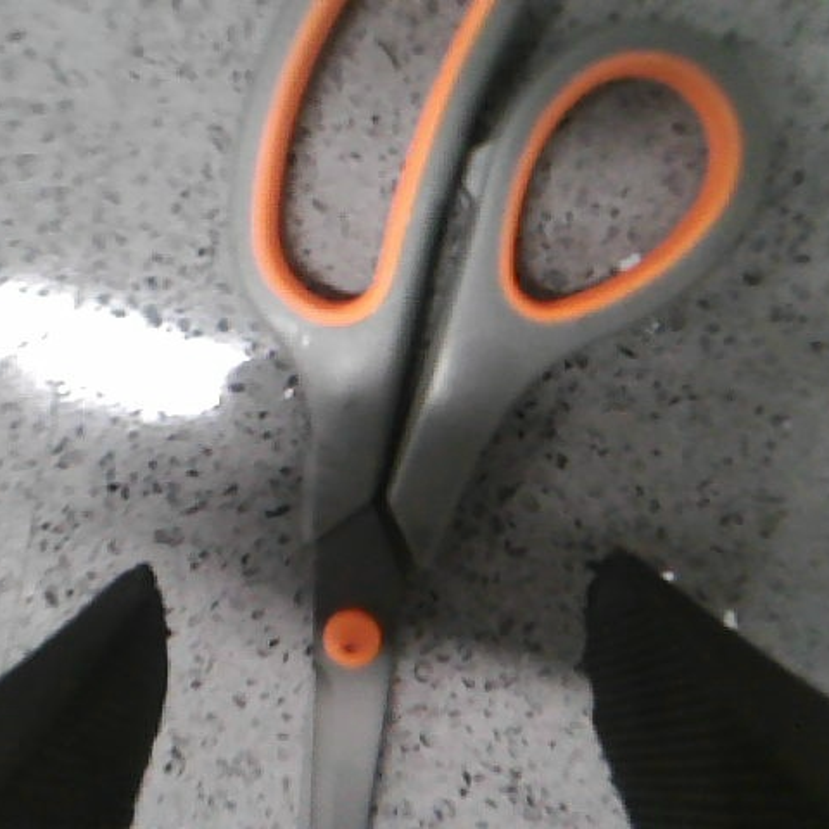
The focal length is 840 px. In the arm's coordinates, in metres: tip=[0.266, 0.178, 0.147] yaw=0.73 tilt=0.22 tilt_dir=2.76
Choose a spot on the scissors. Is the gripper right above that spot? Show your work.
Scissors: at (396, 441)
Where the gripper would land: (403, 556)
Error right in the picture ≈ -0.001 m
Error up in the picture ≈ 0.020 m
Picture right, in the arm's axes = (cos(yaw), sin(yaw)) = (cos(0.73), sin(0.73)) = (0.745, 0.667)
Picture up, in the arm's axes = (-sin(yaw), cos(yaw)) = (-0.667, 0.745)
Move = error right · picture right + error up · picture up = -0.001 · (0.745, 0.667) + 0.020 · (-0.667, 0.745) = (-0.014, 0.014) m
Target = tip + move = (0.266, 0.178) + (-0.014, 0.014) = (0.252, 0.192) m
Distance to move = √((-0.014)² + 0.014²) = 0.01980 m
Lined up (within 0.02 m)? 0.01980 < 0.02, so yes
